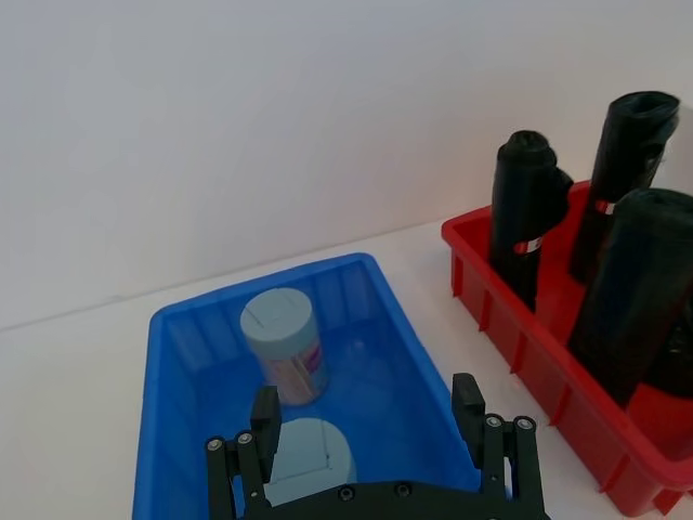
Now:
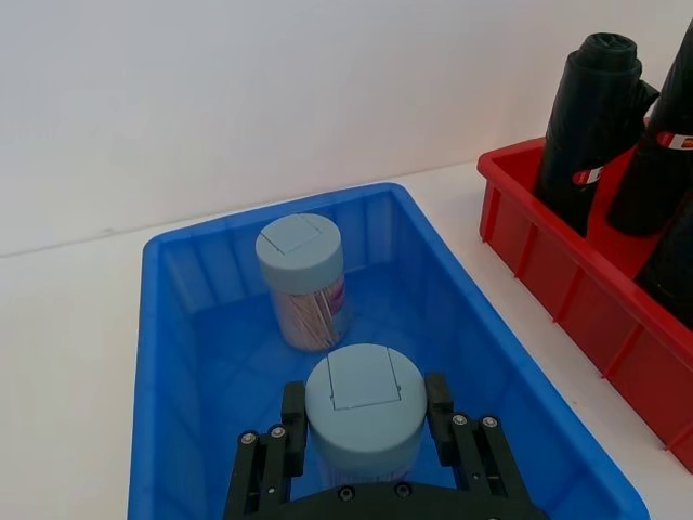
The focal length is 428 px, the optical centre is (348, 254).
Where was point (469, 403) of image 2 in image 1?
[428, 451]
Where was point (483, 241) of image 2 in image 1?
[454, 295]
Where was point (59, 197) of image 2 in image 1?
[82, 269]
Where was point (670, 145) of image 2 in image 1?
[606, 211]
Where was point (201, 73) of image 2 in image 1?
[200, 162]
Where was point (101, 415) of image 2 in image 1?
[115, 465]
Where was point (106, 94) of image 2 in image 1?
[121, 185]
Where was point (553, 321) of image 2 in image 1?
[511, 372]
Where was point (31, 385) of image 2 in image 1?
[58, 438]
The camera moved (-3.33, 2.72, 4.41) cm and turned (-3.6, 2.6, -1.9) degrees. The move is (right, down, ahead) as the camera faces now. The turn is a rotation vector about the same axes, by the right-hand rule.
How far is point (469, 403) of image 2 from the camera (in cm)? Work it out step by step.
Match in image 1: (428, 451)
Lens distortion: small
Without the rotation = (428, 451) rotated by (3.6, -2.6, 1.9) degrees = (400, 420)
Parallax in x = 400 - 469 = -69 px
Pixels from centre = 400 - 348 = 52 px
Depth = (focal length * move right - pixels from centre * move ahead) / parallax = (428 * (-3.33) - 52 * 4.41) / (-69) = (-1425.24 - 229.32) / (-69) = -1654.56 / (-69) = 24.0 cm
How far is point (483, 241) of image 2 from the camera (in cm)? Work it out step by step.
Match in image 1: (454, 295)
Lens distortion: small
Without the rotation = (454, 295) rotated by (3.6, -2.6, 1.9) degrees = (432, 271)
Parallax in x = 432 - 483 = -51 px
Pixels from centre = 432 - 348 = 84 px
Depth = (focal length * move right - pixels from centre * move ahead) / parallax = (428 * (-3.33) - 84 * 4.41) / (-51) = (-1425.24 - 370.44) / (-51) = -1795.68 / (-51) = 35.2 cm
